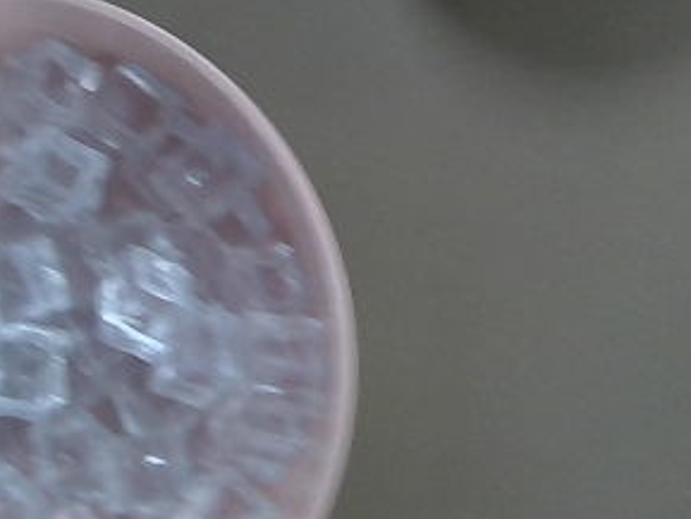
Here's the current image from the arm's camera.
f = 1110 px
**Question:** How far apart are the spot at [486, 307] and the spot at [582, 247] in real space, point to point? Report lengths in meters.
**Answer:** 0.038 m.

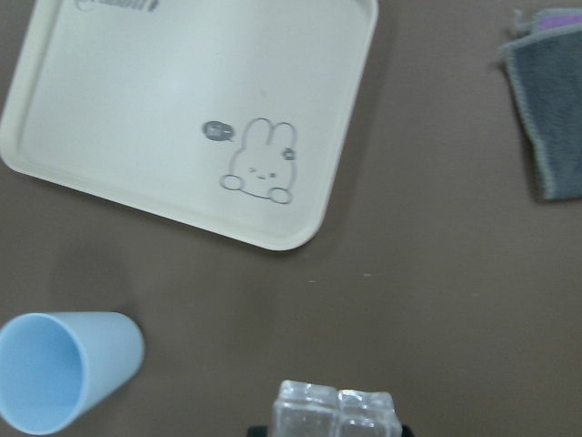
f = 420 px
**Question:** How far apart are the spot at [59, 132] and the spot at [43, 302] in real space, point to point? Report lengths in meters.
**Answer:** 0.152 m.

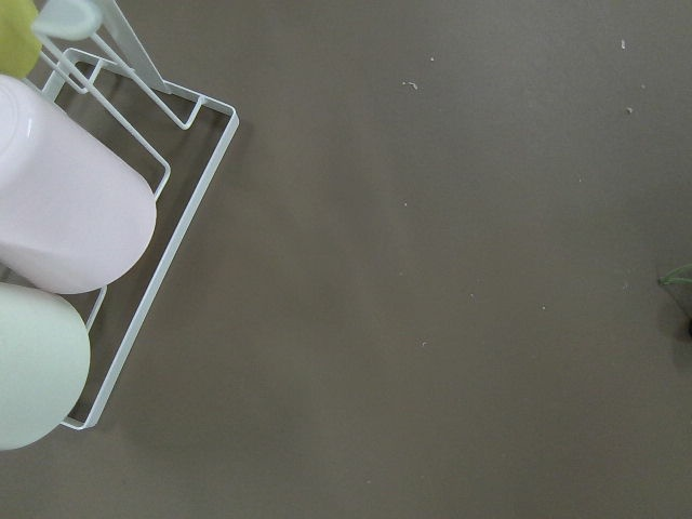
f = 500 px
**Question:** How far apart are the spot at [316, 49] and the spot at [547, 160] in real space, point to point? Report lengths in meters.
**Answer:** 0.186 m.

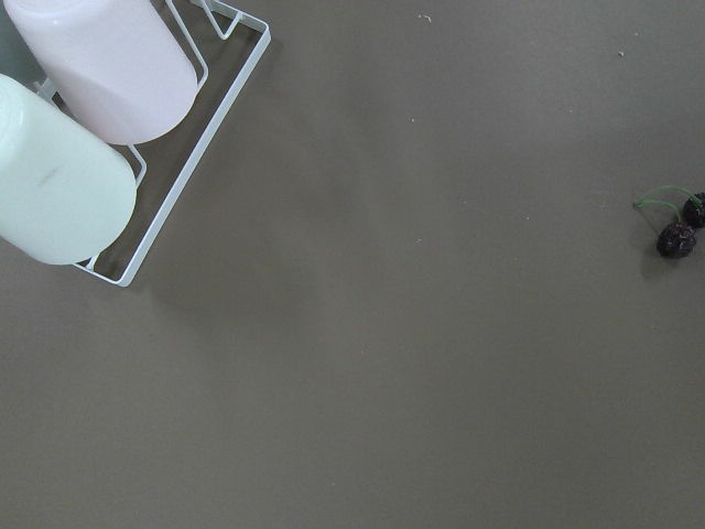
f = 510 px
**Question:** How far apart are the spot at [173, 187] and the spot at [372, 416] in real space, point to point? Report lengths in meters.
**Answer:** 0.213 m.

